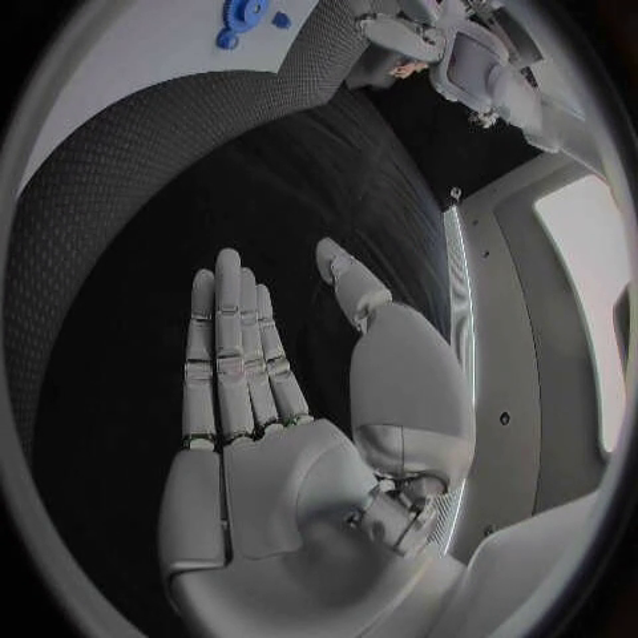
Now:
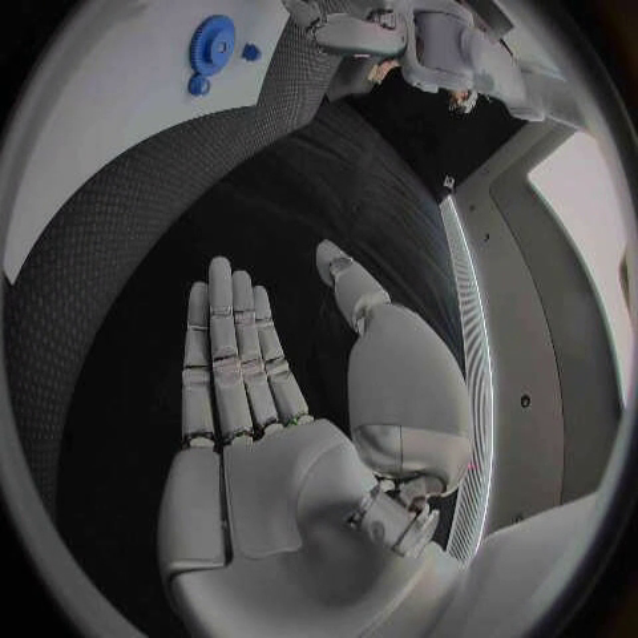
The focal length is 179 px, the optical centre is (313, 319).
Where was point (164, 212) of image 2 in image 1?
[173, 163]
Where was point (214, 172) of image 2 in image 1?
[227, 134]
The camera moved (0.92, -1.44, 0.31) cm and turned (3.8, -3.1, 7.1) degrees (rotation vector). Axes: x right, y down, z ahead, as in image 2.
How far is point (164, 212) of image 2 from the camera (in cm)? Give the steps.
In image 1: (173, 163)
Lens distortion: too large to triangulate
Depth ~ 18.9 cm
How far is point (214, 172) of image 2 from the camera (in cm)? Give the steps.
In image 1: (227, 134)
Lens distortion: too large to triangulate
Depth ~ 25.6 cm
